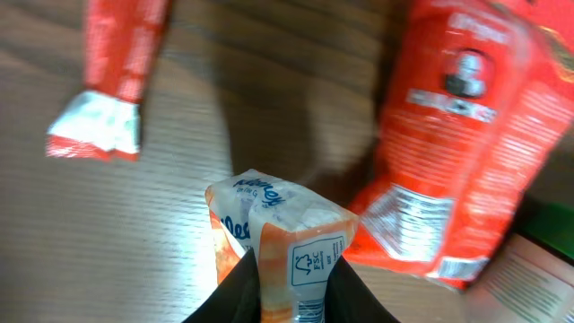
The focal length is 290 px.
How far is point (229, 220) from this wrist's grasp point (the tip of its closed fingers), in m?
0.02

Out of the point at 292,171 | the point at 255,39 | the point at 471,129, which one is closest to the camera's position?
the point at 471,129

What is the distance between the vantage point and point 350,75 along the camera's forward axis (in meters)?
0.14

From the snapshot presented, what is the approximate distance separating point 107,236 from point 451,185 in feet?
0.54

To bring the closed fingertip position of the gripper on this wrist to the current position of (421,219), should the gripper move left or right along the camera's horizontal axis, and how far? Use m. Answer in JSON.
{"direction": "right", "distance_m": 0.055}

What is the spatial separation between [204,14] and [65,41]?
0.06 metres

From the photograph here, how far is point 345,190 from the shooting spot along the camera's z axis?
16.0 cm

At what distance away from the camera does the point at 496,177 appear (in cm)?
13.2

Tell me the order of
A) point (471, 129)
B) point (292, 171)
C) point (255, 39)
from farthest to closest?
point (292, 171) → point (255, 39) → point (471, 129)

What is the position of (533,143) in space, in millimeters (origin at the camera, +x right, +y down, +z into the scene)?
(110, -8, 130)

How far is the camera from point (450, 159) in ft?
0.37

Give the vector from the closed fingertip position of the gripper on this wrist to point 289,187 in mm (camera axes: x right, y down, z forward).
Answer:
(1, -25, 0)

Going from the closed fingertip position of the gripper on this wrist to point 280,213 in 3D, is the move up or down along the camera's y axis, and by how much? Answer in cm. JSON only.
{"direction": "up", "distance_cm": 2.0}

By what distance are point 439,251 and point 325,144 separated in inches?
2.84

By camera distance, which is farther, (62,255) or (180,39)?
(62,255)

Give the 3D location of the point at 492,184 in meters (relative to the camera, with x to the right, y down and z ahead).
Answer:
(0.094, 0.010, 0.133)

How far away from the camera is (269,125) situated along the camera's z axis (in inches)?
5.62

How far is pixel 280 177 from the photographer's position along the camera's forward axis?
15.2 cm

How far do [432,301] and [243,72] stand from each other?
0.629 feet

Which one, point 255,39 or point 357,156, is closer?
point 255,39

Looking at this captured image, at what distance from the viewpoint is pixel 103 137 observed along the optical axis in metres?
0.12

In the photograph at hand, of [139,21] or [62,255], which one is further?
[62,255]

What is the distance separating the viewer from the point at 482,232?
0.474 ft

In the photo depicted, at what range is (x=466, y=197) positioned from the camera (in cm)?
13.0

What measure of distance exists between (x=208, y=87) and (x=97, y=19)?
47mm

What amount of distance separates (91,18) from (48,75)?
36mm

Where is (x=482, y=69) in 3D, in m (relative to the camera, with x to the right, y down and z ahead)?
(0.070, -0.033, 0.104)
